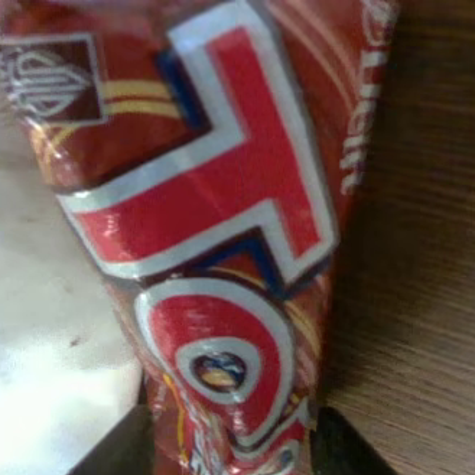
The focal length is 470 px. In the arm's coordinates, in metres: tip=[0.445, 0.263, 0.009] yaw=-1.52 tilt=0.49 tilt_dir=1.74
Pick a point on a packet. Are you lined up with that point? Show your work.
Packet: at (195, 101)
Spot straight below the gripper: (230, 430)
Offset right in the picture ≈ 0.006 m, ignoring height (the point only appears left of the landing spot because of the viewpoint)
Offset up in the picture ≈ 0.068 m
Picture right, in the arm's axes = (cos(yaw), sin(yaw)) = (cos(-1.52), sin(-1.52)) = (0.051, -0.999)
Picture up, in the arm's axes = (-sin(yaw), cos(yaw)) = (0.999, 0.051)
Move = offset right × picture right + offset up × picture up = 0.006 × (0.051, -0.999) + 0.068 × (0.999, 0.051) = (0.068, -0.003) m
Goal = tip + move = (0.445, 0.263) + (0.068, -0.003) = (0.513, 0.260) m
Length of the move = √(0.068² + (-0.003)²) = 0.068 m
Lined up (within 0.02 m)? 0.068 ≥ 0.02, so no
